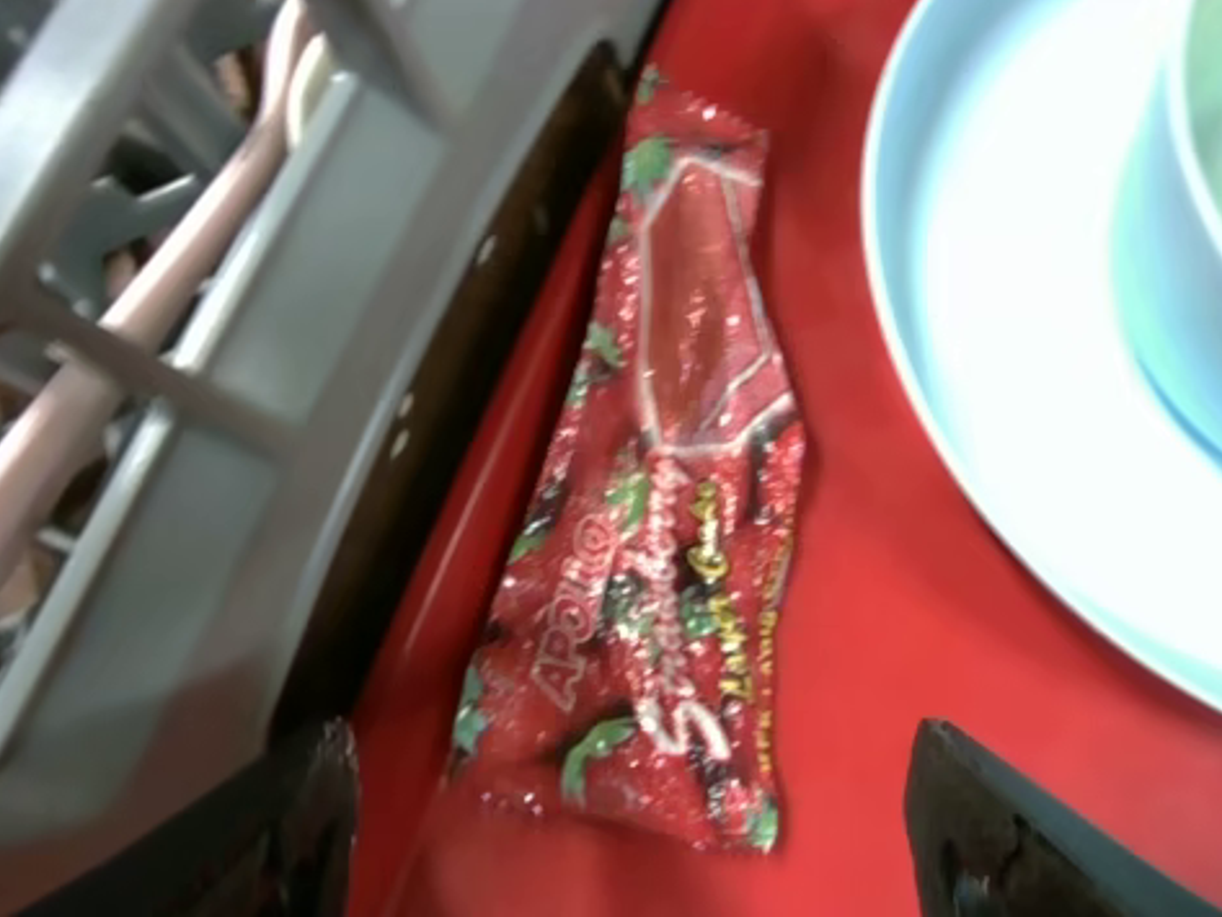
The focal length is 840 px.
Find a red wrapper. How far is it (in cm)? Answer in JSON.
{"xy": [613, 721], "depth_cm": 14.2}
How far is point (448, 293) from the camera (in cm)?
14.0
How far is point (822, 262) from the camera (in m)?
0.17
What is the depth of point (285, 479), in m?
0.12
